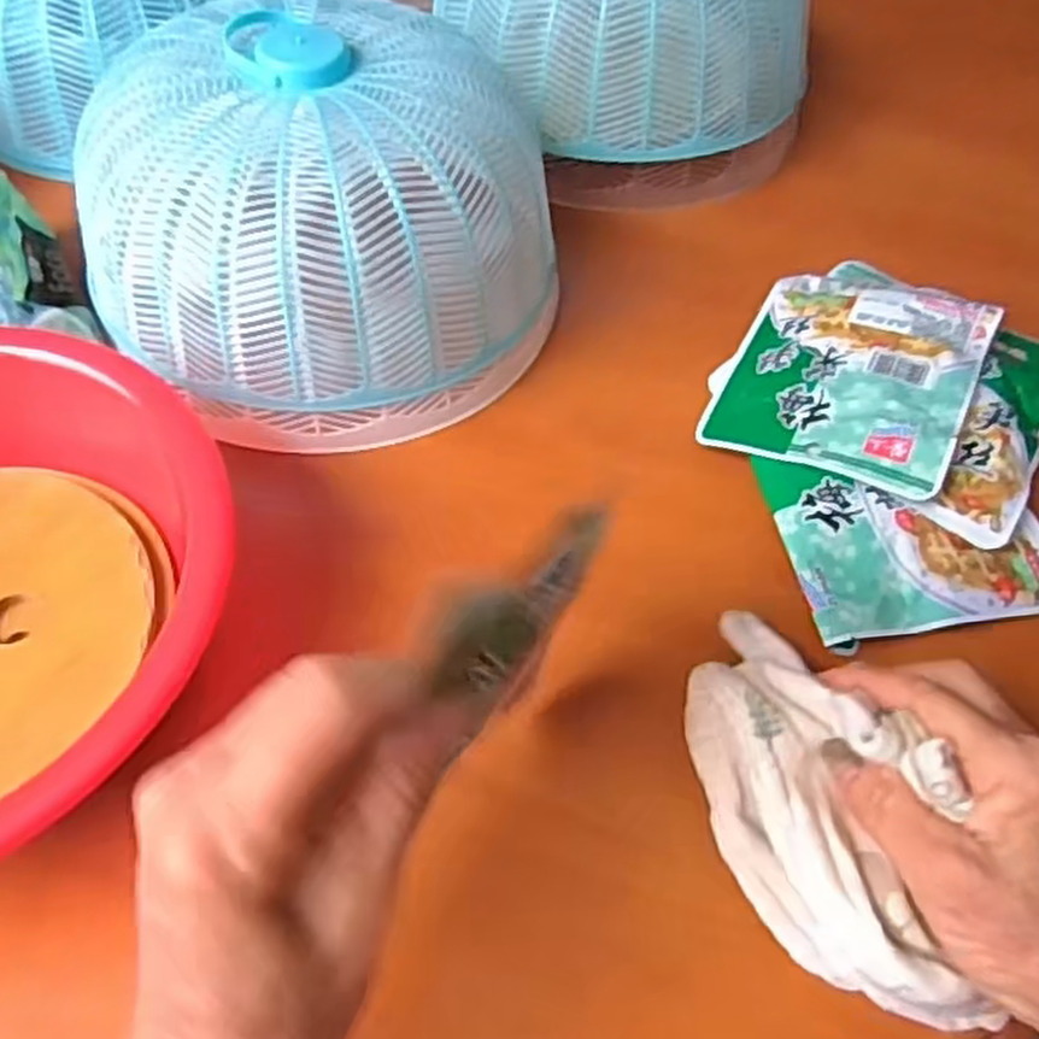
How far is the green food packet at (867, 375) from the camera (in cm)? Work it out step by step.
Endpoints: (725, 363), (962, 426)
Actual span ≈ 12.0 cm
Span in the image = √((962 − 725)² + (426 − 363)²) = 245 px
Focal length ≈ 940 px
Distance from the camera = focal length × actual span / span in the image = 940 × 12.0 / 245 = 46.0 cm
